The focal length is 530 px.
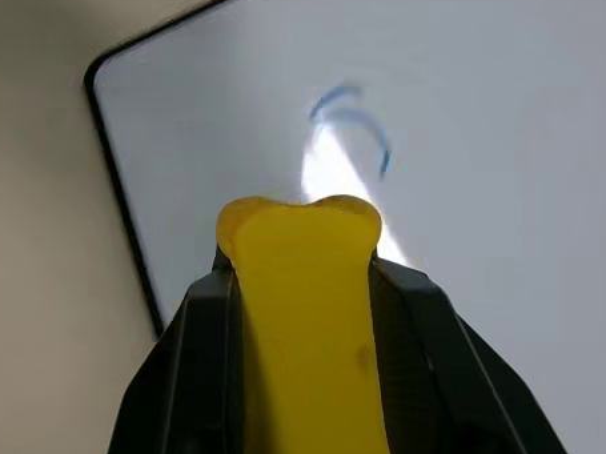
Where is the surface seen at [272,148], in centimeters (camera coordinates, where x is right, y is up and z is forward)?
(-1.2, 2.9, 19.7)

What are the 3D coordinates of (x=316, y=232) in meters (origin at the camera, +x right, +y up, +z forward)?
(0.002, -0.001, 0.102)

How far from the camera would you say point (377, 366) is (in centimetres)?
9.1

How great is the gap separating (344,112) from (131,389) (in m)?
0.153

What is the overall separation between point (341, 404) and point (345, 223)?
3.5 centimetres

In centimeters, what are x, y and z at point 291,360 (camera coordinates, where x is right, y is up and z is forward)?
(-0.2, -2.2, 8.8)

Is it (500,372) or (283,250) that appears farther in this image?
(283,250)

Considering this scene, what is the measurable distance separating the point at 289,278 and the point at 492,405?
0.041 metres

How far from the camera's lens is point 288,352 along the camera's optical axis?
8.9cm

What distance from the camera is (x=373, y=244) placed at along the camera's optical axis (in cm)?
10.4

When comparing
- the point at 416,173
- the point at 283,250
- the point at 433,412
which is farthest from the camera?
the point at 416,173

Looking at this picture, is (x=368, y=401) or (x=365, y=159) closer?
(x=368, y=401)

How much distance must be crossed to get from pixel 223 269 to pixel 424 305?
3.8 centimetres

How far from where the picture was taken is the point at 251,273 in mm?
95

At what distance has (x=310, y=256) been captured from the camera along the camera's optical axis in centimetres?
9.9

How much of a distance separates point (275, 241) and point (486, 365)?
44mm

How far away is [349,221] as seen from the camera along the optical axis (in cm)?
10.5

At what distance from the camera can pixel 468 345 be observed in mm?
72

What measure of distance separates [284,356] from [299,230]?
0.025 meters

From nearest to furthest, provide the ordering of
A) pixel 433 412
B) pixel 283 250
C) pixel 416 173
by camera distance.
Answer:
1. pixel 433 412
2. pixel 283 250
3. pixel 416 173

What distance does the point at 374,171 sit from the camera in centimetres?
19.1

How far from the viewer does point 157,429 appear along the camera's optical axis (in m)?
0.060
